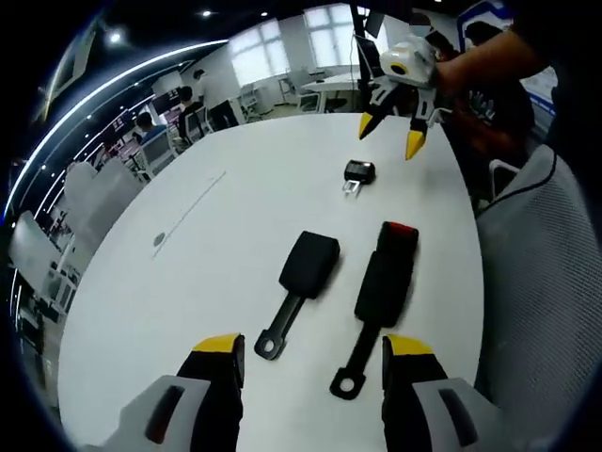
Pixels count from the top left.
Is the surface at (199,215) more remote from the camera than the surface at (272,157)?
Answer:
Nope
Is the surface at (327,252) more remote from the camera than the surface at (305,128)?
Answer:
Nope
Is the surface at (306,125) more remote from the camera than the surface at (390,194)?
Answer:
Yep
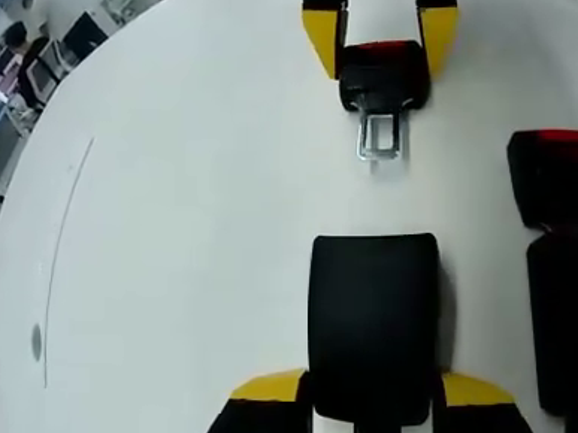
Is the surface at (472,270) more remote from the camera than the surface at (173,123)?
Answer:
Nope
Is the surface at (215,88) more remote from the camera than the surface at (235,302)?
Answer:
Yep
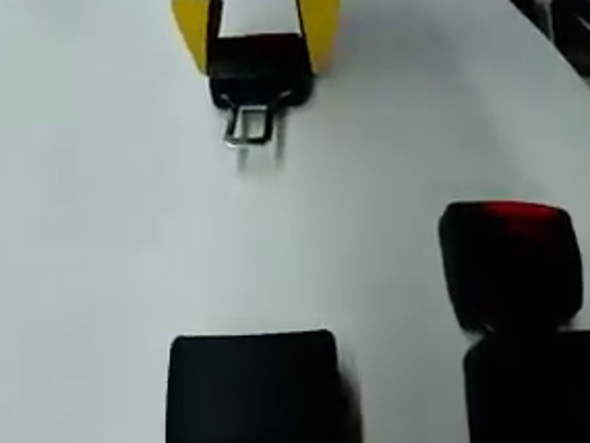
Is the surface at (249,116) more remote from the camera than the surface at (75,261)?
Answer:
Yep
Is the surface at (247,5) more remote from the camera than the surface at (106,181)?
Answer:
Yep
